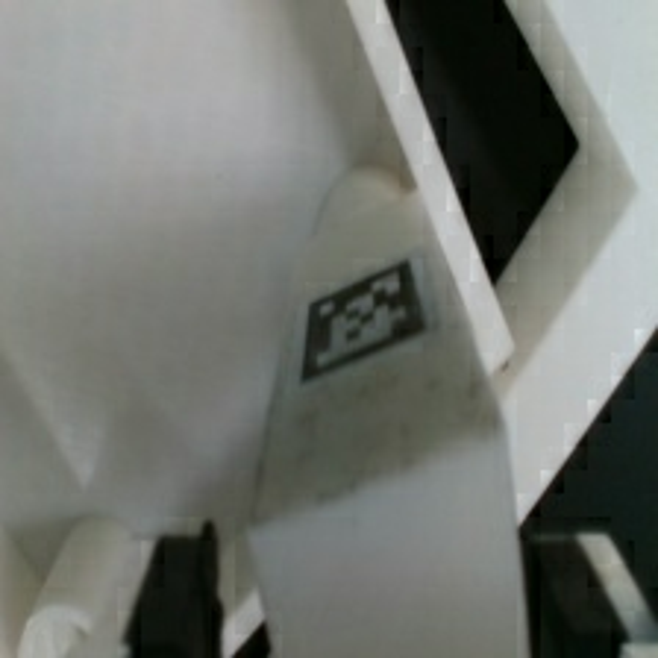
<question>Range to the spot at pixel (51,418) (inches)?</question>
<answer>The z-distance from the camera to the spot at pixel (51,418) is 6.0 inches.</answer>
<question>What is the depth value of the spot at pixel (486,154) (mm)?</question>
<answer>The distance from the camera to the spot at pixel (486,154) is 132 millimetres.</answer>
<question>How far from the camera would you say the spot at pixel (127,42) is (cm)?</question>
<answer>Seen from the camera, the spot at pixel (127,42) lies at a depth of 12.8 centimetres.</answer>
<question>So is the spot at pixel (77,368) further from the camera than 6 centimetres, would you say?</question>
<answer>Yep</answer>
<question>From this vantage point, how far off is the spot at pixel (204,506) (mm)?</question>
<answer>From the viewpoint of this photo, the spot at pixel (204,506) is 160 millimetres away.</answer>
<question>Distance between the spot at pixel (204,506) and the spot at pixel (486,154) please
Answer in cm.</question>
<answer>A straight line from the spot at pixel (204,506) to the spot at pixel (486,154) would be 11.2 centimetres long.</answer>
